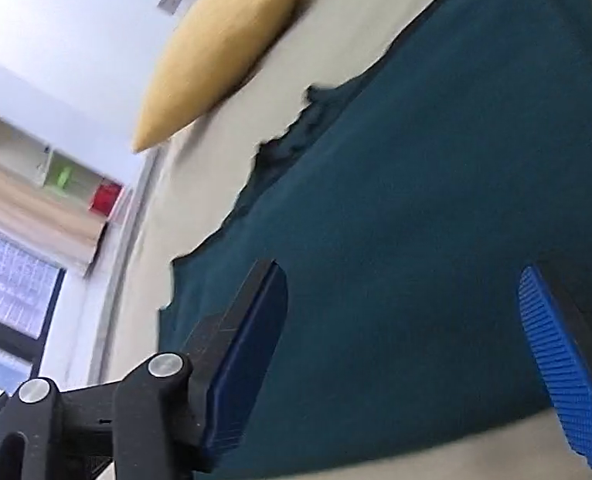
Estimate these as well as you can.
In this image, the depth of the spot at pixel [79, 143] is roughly 8 ft.
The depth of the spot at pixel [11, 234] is 9 ft.
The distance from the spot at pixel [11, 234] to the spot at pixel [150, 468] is 10 ft.
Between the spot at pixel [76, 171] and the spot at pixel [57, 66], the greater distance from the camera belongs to the spot at pixel [76, 171].
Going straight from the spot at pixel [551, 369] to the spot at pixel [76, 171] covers 10 ft.
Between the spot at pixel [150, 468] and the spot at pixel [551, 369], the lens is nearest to the spot at pixel [150, 468].
